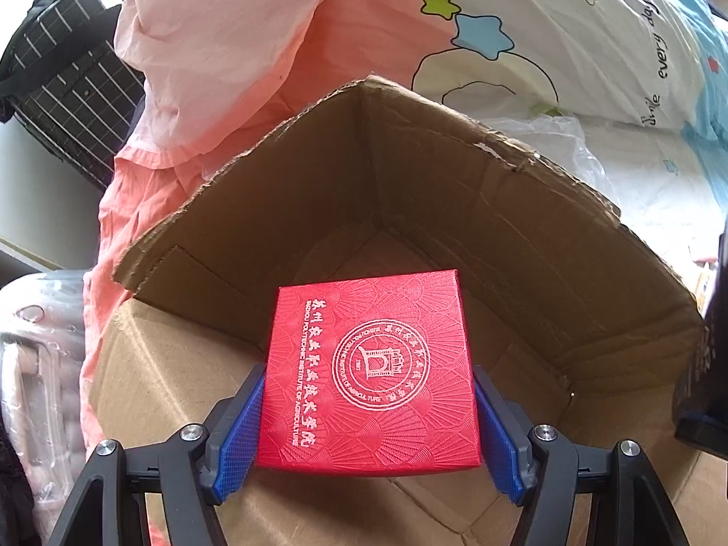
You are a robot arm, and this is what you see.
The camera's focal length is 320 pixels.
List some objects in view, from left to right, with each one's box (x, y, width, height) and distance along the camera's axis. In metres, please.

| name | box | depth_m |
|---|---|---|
| clear plastic bag | [443, 83, 175, 122] | 0.249 |
| clear plastic package | [483, 114, 136, 90] | 0.249 |

